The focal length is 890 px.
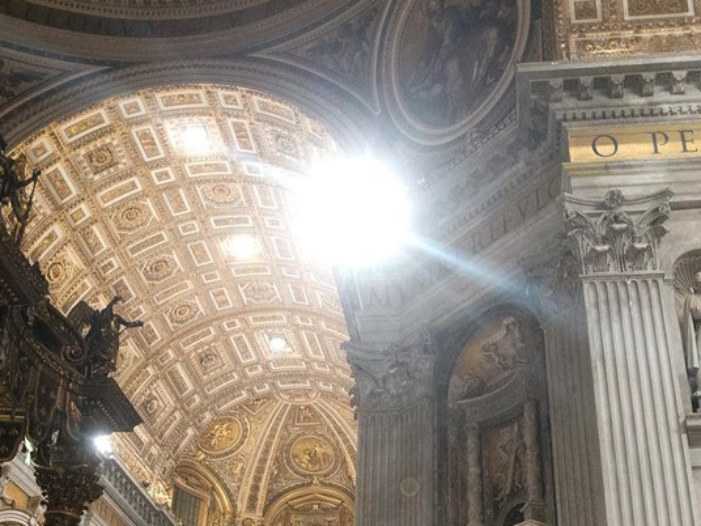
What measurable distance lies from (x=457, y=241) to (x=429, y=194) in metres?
1.15

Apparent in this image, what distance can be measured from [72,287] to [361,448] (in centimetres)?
990

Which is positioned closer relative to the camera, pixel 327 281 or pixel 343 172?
pixel 343 172

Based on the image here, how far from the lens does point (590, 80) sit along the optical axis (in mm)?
11970

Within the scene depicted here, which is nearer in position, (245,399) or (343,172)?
(343,172)

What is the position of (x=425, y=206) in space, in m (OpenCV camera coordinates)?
(1.22, -0.83, 14.39)

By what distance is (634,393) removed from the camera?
31.8 feet

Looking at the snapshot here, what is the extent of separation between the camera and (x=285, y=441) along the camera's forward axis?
86.2 feet

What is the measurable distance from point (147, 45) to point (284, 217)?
15.2ft

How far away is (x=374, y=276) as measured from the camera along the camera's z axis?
14.4 m

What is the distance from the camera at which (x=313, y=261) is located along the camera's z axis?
21.4 metres

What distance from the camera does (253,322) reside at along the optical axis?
77.1 ft

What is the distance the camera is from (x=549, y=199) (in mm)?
12314

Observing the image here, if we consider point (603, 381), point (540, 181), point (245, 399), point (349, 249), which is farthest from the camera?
point (245, 399)

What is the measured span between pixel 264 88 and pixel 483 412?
8.85 meters

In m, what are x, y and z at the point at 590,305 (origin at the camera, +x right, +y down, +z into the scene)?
(2.85, 0.54, 10.43)

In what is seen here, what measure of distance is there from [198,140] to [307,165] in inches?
103

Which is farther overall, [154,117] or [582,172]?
[154,117]

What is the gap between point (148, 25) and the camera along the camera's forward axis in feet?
62.9

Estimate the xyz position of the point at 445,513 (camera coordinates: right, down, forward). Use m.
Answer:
(1.33, 3.49, 11.89)

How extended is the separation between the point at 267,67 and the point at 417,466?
922 centimetres

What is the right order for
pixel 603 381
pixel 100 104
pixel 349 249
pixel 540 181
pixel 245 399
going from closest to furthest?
pixel 603 381, pixel 540 181, pixel 349 249, pixel 100 104, pixel 245 399

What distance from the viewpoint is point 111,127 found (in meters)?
19.4
